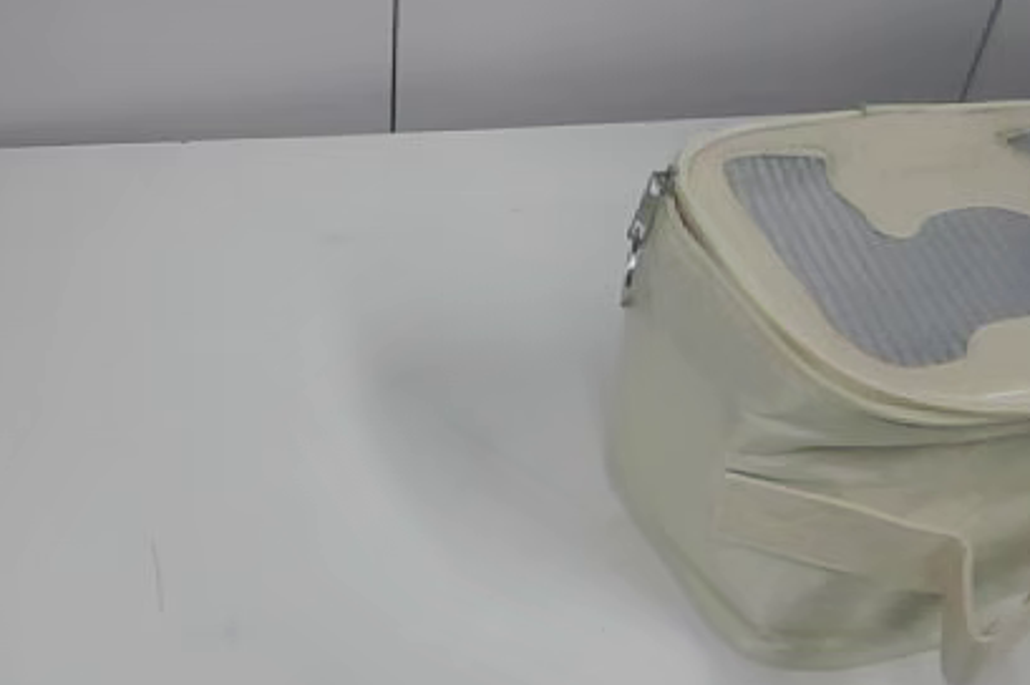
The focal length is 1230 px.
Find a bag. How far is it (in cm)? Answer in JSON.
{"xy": [930, 331], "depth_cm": 34.7}
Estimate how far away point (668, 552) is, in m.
0.46
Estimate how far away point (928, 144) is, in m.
0.41
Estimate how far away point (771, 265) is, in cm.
36.2
